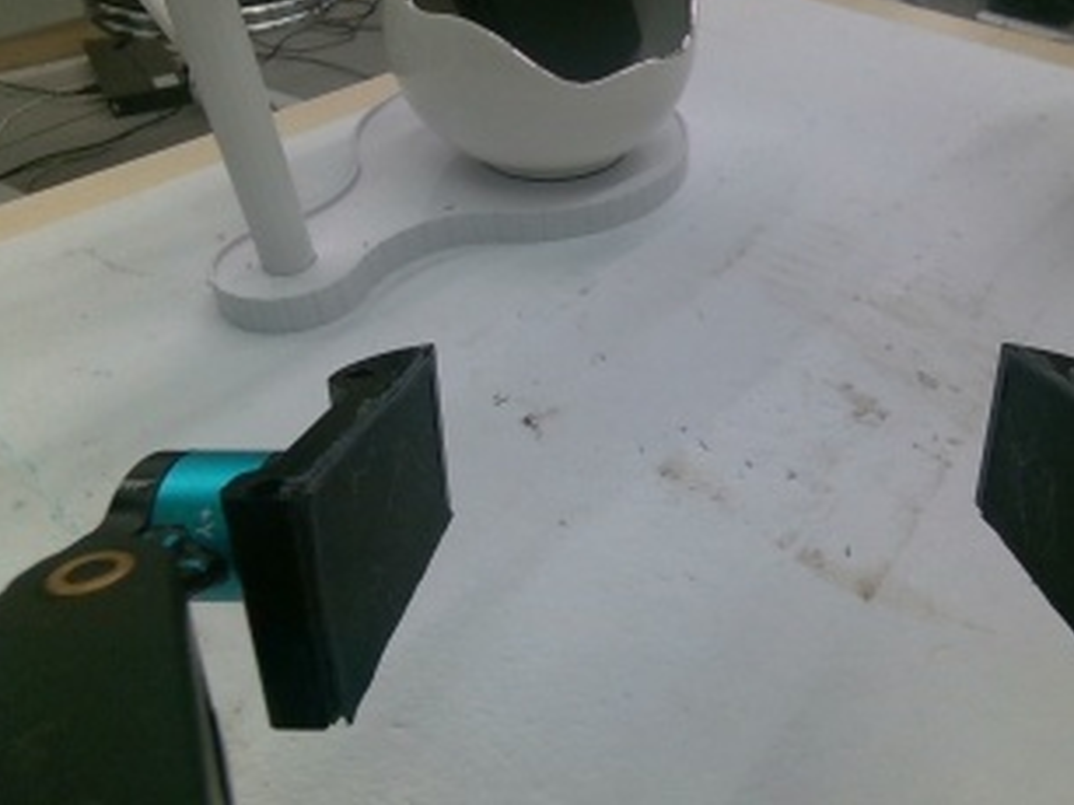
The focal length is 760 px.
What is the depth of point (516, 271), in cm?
32.2
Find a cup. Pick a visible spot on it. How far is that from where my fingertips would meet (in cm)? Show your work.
Where the fingertips would meet: at (716, 427), depth ≈ 11.2 cm
Cup: at (537, 89), depth ≈ 29.4 cm
Forward = object depth - fingertip depth = 29.4 - 11.2 = 18.2 cm
Right of the fingertips ≈ -5.2 cm
Down from the fingertips ≈ -12.1 cm
Distance = √(forward² + right² + down²) = √(18.2² + (-5.2)² + (-12.1)²) = 22.5 cm
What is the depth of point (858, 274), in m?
0.332
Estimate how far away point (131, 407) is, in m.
0.253
